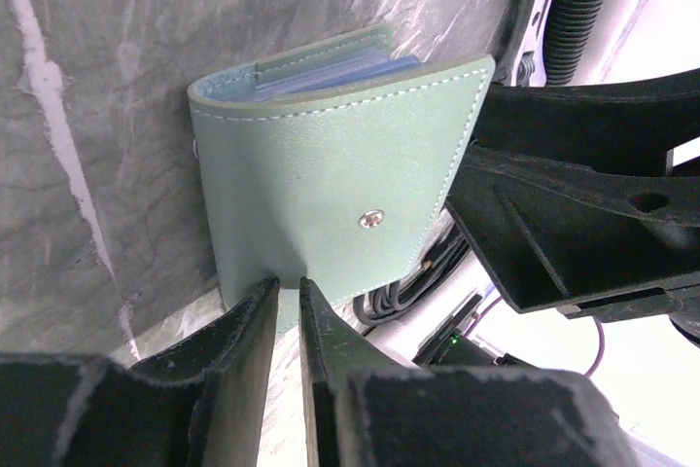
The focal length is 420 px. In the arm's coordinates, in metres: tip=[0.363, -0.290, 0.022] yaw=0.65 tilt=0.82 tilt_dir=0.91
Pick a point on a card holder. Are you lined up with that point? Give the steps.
Card holder: pixel (330, 162)
Going straight down, the gripper lands at: (282, 285)
Gap right in the image ≈ 0.002 m
Gap up in the image ≈ 0.056 m
Image right, in the arm's axes = (cos(yaw), sin(yaw)) = (cos(0.65), sin(0.65)) = (0.796, 0.605)
Image up, in the arm's axes = (-sin(yaw), cos(yaw)) = (-0.605, 0.796)
Move = gap right × image right + gap up × image up = 0.002 × (0.796, 0.605) + 0.056 × (-0.605, 0.796) = (-0.032, 0.046) m
New position = tip + move = (0.363, -0.290) + (-0.032, 0.046) = (0.331, -0.244) m
Distance to move = √((-0.032)² + 0.046²) = 0.056 m
Lined up (within 0.02 m)? 0.056 ≥ 0.02, so no
